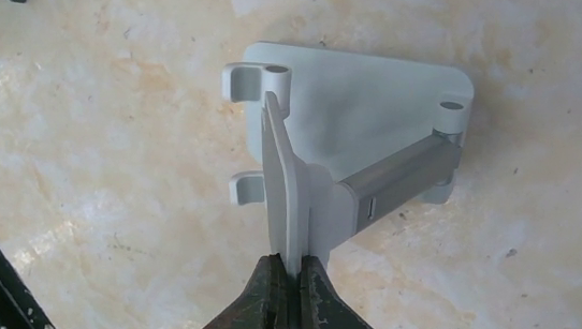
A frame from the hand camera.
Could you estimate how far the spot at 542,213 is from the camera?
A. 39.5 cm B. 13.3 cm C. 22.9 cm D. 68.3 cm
C.
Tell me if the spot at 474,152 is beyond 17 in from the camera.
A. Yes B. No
B.
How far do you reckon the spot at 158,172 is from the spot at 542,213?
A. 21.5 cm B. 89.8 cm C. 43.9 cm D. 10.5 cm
A.
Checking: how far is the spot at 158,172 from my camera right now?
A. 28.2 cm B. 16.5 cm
A.
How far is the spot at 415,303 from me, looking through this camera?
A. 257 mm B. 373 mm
A.
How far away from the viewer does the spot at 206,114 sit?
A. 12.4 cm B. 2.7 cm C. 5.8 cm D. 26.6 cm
D.
